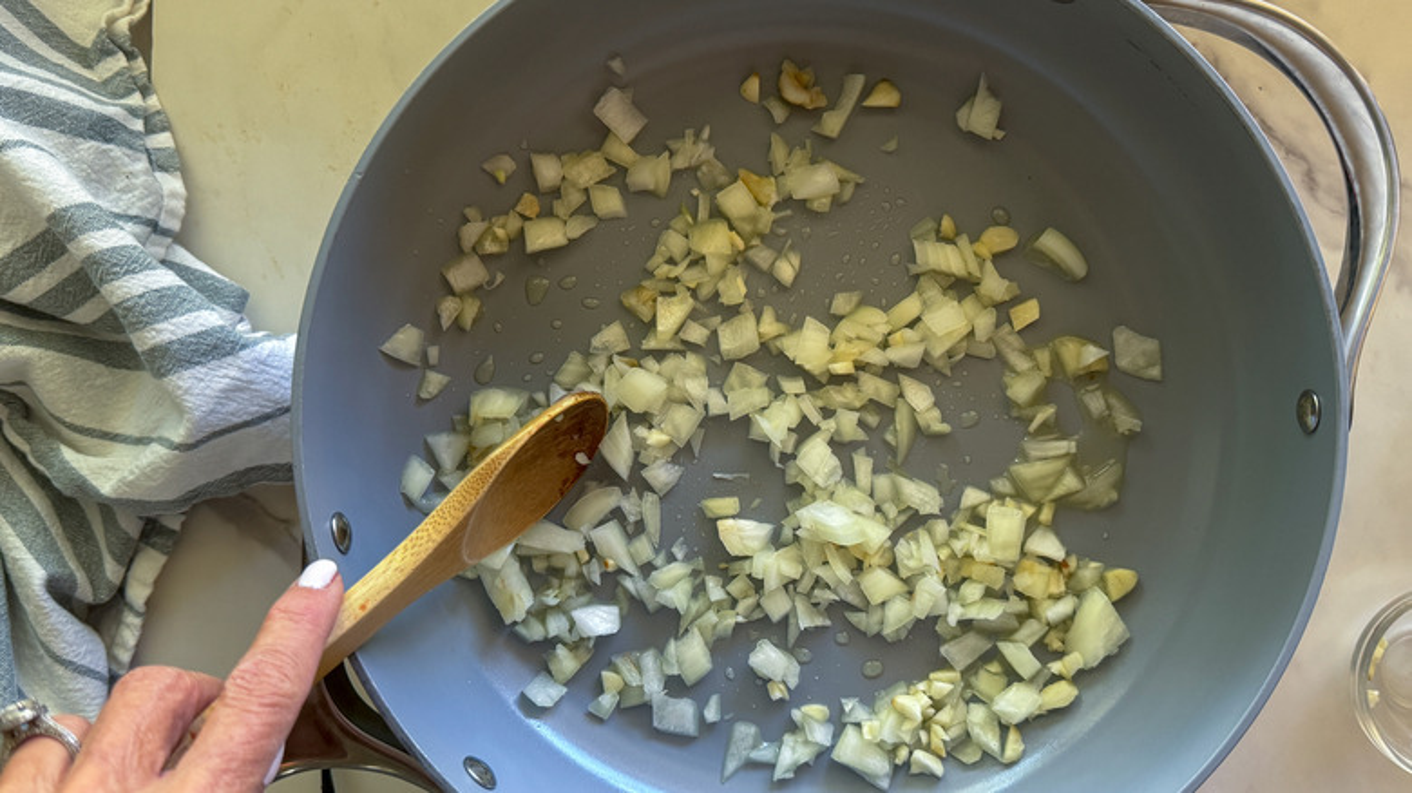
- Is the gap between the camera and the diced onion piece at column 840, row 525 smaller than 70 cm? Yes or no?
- Yes.
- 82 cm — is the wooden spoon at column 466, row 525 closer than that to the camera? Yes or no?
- Yes.
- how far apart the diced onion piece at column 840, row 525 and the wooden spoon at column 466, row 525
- 10.5 cm.
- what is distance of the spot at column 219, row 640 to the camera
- 38.0 cm.
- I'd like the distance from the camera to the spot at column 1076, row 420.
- 38.3 cm.
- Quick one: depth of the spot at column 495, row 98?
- 36.4 cm.
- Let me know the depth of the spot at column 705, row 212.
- 38.3 cm.
